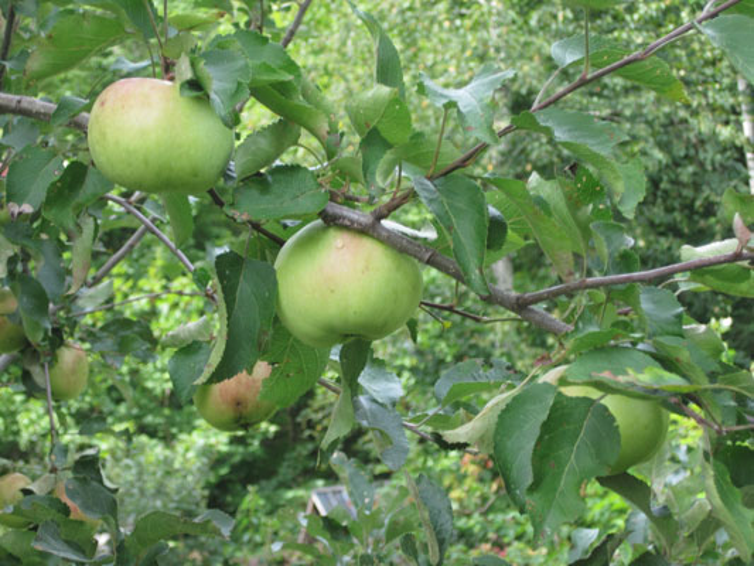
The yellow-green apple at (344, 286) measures 8.0 cm across.
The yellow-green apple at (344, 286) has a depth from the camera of 70.3 cm.
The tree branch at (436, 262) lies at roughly 71.9 cm from the camera.
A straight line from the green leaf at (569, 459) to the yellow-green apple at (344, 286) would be 15.2 cm long.
